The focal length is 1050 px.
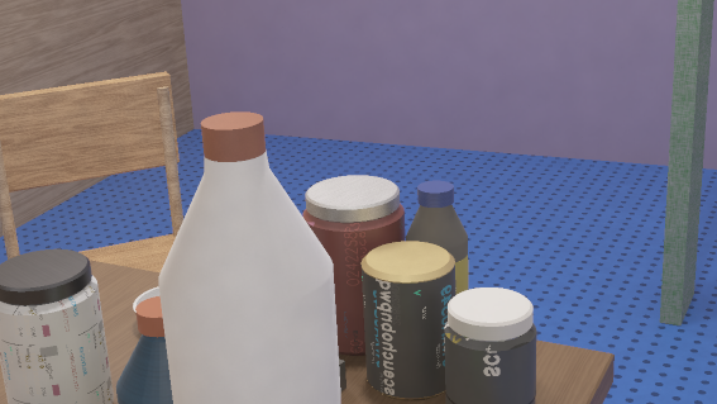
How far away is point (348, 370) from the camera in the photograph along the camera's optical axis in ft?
2.93

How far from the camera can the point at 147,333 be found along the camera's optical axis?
2.060 ft

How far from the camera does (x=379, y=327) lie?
2.708 feet

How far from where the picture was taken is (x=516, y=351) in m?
0.75

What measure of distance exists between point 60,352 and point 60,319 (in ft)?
0.09

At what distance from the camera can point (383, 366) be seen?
0.84 m

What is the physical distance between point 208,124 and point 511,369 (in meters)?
0.35

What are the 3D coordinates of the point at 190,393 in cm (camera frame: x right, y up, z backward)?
(-8.3, -9.4, -51.4)

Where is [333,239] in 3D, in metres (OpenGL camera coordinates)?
(-0.021, -0.032, -0.873)

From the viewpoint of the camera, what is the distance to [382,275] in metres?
0.81

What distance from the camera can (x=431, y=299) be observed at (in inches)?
31.91

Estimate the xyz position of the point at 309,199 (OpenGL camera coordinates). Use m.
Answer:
(-0.042, 0.002, -0.887)

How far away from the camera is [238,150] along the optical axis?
19.27 inches

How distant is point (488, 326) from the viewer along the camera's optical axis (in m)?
0.74
